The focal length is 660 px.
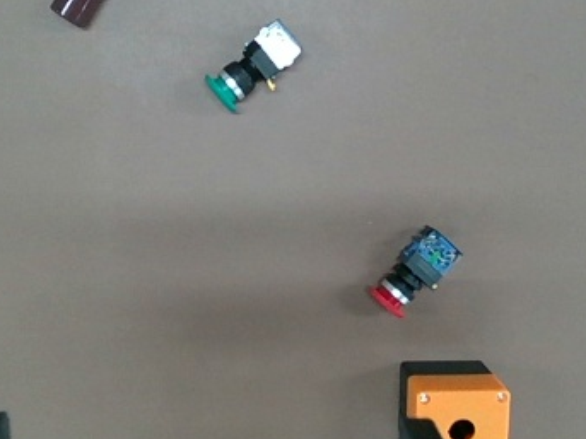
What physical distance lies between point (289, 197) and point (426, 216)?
12.1cm

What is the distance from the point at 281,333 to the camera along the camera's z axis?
0.599 metres

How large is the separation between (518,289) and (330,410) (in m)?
0.201

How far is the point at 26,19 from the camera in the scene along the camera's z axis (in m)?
0.534

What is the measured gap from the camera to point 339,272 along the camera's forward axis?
59.1 centimetres

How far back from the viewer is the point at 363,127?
568mm

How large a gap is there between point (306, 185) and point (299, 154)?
2.7 cm

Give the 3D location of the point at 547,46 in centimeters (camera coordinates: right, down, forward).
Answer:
(21.5, -14.6, 56.4)

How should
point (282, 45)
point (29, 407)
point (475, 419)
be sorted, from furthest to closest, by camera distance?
1. point (29, 407)
2. point (475, 419)
3. point (282, 45)

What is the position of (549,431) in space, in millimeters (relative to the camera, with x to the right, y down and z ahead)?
(236, 195, 630)

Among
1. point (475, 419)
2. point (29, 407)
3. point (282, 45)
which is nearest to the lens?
point (282, 45)

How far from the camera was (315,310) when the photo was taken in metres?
0.596

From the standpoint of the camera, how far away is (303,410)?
2.013 ft

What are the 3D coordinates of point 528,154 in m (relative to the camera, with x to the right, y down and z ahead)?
(0.203, -0.056, 0.580)

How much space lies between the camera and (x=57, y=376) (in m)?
0.595

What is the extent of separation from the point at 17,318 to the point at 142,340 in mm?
113

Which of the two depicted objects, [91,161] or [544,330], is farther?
[544,330]

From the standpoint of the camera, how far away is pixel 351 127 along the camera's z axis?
0.567 metres

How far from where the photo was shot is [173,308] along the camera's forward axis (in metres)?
0.588

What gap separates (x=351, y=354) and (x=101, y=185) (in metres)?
0.268

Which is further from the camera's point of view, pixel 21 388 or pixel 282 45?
pixel 21 388

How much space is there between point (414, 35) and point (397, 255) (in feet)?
0.623

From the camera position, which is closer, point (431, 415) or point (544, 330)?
point (431, 415)
